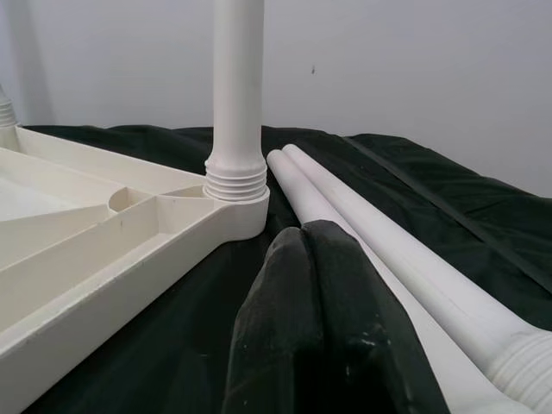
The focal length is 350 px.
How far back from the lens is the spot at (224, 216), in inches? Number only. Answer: 10.1
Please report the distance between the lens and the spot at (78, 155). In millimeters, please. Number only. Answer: 348
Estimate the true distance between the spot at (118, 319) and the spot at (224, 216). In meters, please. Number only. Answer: 0.101
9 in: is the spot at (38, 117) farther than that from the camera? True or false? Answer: True
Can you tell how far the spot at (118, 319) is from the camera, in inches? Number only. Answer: 7.0
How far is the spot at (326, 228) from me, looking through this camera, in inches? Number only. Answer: 3.5
